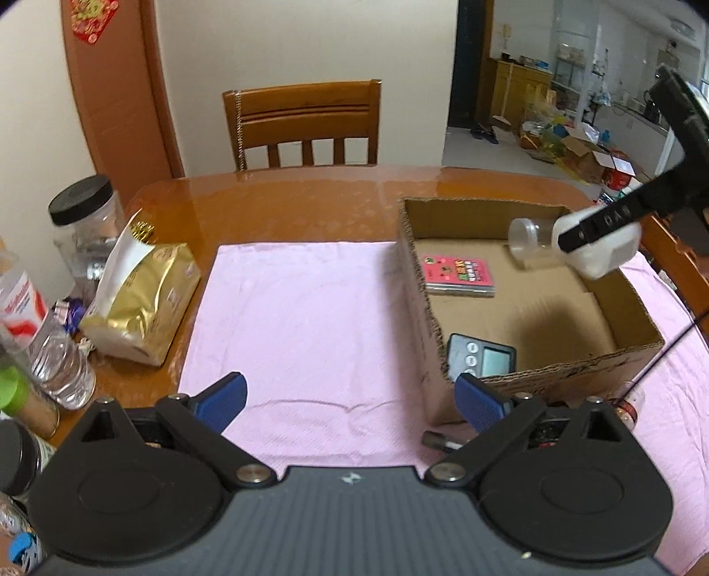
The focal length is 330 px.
How far do you reckon the wooden chair seen at 306,124 is from the pink card pack seen at 459,275? Report lengths in meters. Reply in plain English. Answer: The Euclidean distance from the wooden chair seen at 306,124 to the pink card pack seen at 459,275 measures 0.594 m.
What's the difference between how far the wooden chair seen at 306,124 is and how far the black-lidded jar seen at 84,222 is from the camera? Report lengths in meters. Reply in plain English. Answer: Along the optical axis, the wooden chair seen at 306,124 is offset behind the black-lidded jar seen at 84,222 by 0.448 m.
distance pixel 460,391 and the black timer seen at 481,359
Report lengths in meters. Reply in plain English. Answer: Taking depth into account, pixel 460,391 and the black timer seen at 481,359 are 0.163 m apart.
At what distance from the camera does the open cardboard box seen at 417,284 appear? Report lengths in meters. Reply in plain English. Answer: Relative to the camera, the open cardboard box seen at 417,284 sits at a depth of 0.283 m.
The gold bag seen at 142,293 vs the pink card pack seen at 459,275: is the first one nearer the camera? True or false? Answer: true
In this picture, how far from the camera is pixel 83,219? Report lengths in meters. Reply in plain English. Answer: Pixel 83,219 has a depth from the camera of 0.271 m.
